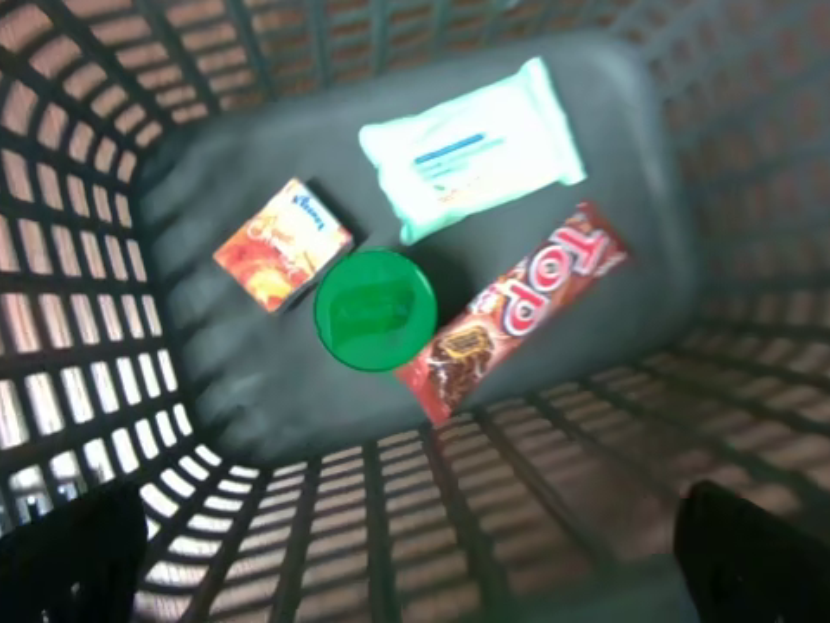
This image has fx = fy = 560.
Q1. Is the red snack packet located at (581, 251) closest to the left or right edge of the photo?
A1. right

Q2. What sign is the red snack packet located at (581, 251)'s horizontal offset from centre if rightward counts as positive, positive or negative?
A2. positive

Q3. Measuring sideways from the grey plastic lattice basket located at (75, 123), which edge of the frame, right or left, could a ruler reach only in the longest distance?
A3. right

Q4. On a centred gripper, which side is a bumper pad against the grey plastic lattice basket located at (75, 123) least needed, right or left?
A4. right

